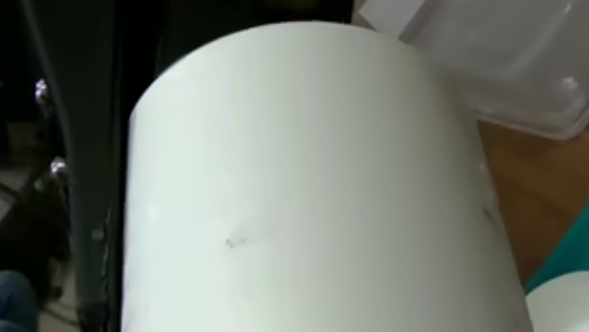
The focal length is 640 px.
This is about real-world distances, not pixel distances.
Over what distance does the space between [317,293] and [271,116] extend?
0.028 meters

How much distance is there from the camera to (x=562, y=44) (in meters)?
0.474

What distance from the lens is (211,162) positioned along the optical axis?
0.093 metres

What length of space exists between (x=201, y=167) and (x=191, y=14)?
0.160 feet

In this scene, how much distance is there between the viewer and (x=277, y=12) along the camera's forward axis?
0.543 ft

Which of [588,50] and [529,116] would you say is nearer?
[588,50]

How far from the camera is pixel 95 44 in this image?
0.396ft

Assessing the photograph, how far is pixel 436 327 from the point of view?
78mm

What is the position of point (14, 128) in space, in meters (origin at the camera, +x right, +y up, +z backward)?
(-0.072, 0.010, -0.170)

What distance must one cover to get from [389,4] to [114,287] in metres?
0.700

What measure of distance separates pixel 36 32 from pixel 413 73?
7.0 centimetres

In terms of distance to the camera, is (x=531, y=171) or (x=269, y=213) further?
(x=531, y=171)

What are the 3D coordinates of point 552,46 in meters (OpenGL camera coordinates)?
(0.196, 0.090, -0.469)

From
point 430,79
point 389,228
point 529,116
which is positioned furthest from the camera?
point 529,116

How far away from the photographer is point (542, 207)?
511 millimetres

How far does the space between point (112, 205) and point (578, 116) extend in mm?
498

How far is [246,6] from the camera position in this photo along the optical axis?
135 mm

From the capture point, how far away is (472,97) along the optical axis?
59.5 centimetres

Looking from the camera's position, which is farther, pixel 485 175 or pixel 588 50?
pixel 588 50

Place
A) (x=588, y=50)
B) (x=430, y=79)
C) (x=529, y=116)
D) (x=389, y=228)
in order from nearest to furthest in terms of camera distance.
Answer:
(x=389, y=228)
(x=430, y=79)
(x=588, y=50)
(x=529, y=116)

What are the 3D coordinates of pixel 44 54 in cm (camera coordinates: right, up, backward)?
(-4.5, 2.0, -11.9)

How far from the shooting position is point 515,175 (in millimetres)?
552

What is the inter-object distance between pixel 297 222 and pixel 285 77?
0.081 ft
